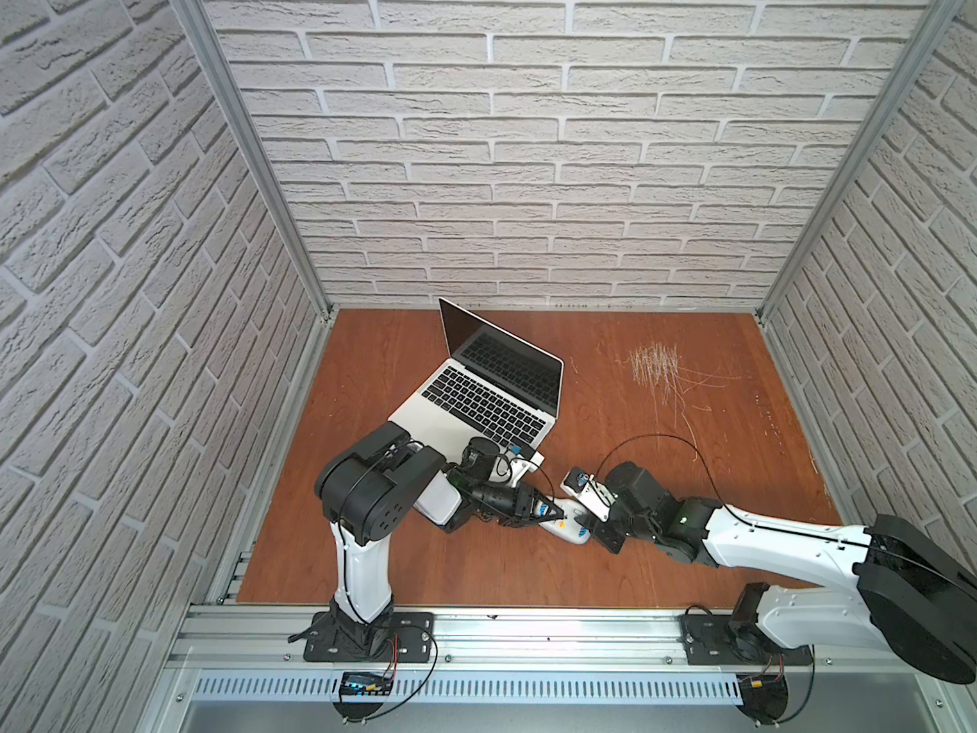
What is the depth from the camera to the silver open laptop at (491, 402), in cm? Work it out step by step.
True span ≈ 30.9 cm
Edges: (432, 373), (550, 432)
Span in the image = √((550 - 432)² + (432 - 373)²) = 132 px
Focal length ≈ 460 px
Distance from the camera = focal length × true span / span in the image = 460 × 30.9 / 132 = 107.7 cm
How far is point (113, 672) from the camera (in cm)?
63.5
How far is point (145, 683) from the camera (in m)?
0.69
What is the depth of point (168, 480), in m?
0.72
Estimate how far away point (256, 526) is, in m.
0.89
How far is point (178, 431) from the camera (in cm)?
74.2
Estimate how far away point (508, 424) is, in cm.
100.3
